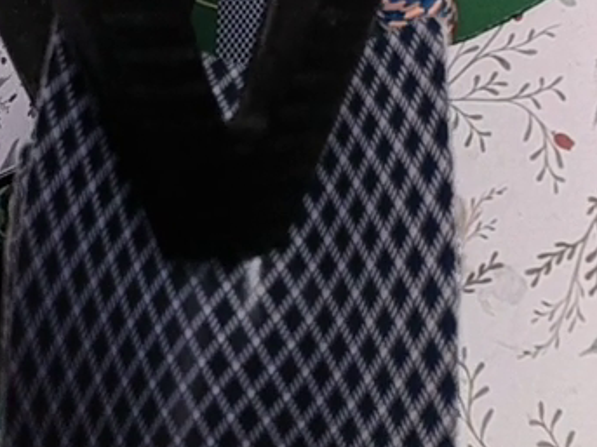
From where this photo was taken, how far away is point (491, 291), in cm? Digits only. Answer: 25.9
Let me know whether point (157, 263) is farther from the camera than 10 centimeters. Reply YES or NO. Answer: NO
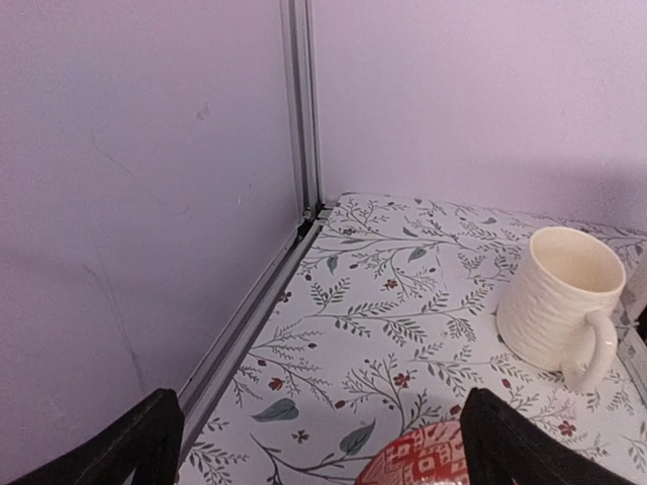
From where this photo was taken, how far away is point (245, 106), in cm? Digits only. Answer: 34.7
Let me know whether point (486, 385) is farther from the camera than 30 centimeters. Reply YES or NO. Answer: NO
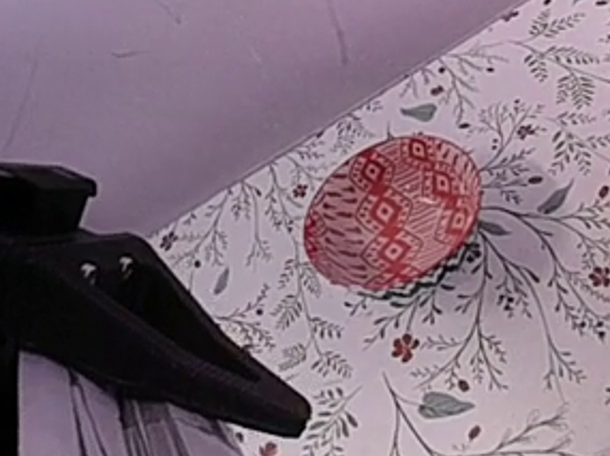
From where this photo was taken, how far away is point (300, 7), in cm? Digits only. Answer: 61.3
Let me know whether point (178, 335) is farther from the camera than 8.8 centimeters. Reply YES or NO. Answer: YES
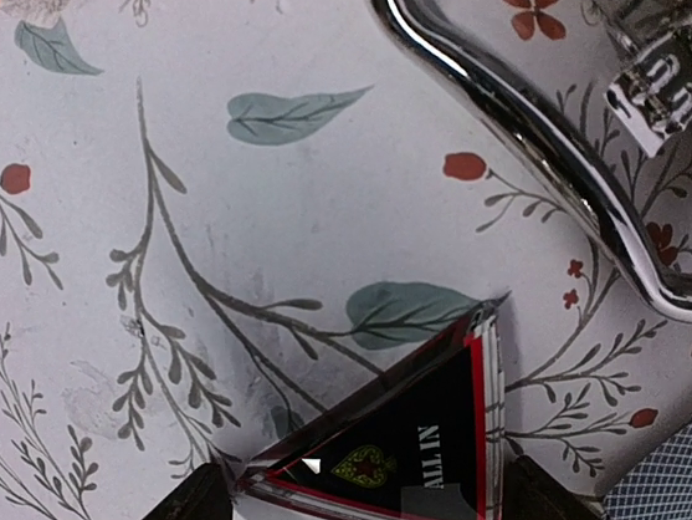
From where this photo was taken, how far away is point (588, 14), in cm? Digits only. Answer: 6.7
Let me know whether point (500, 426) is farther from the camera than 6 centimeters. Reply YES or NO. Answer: YES
